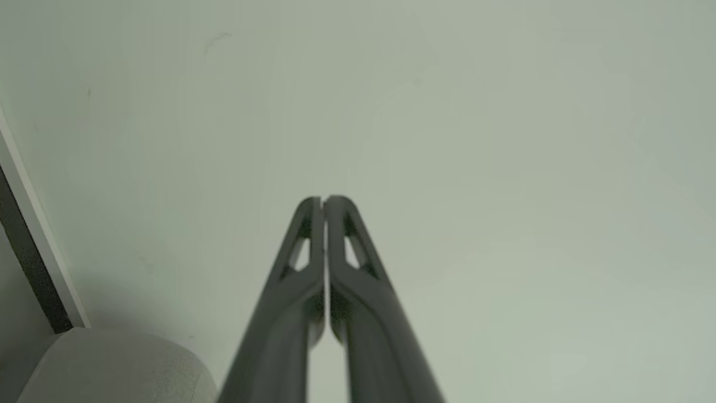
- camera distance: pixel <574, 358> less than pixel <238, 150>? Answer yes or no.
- no
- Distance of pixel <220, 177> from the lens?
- 0.626 m
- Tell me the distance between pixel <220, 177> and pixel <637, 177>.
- 0.583 m
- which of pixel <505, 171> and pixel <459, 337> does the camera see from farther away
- pixel <459, 337>
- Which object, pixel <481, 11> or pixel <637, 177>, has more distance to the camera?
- pixel <637, 177>
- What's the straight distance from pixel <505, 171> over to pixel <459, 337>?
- 0.356 m
